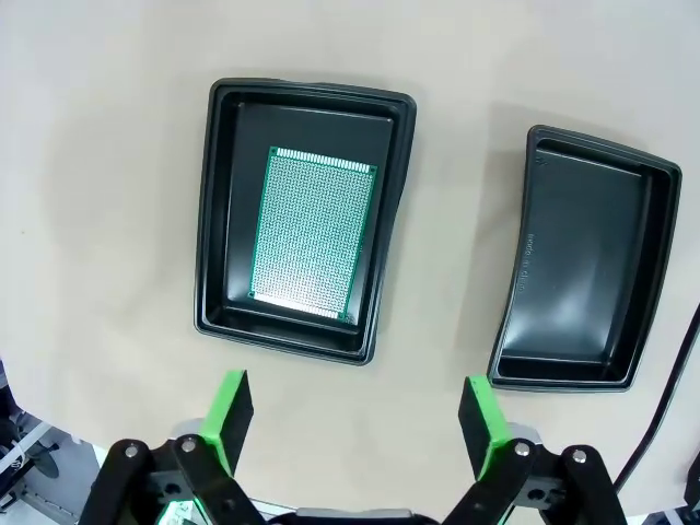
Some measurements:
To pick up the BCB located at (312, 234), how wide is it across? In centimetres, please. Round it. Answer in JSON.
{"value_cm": 8}
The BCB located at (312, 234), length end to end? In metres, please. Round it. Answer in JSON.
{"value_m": 0.12}
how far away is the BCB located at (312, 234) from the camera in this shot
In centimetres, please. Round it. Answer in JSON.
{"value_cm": 29}
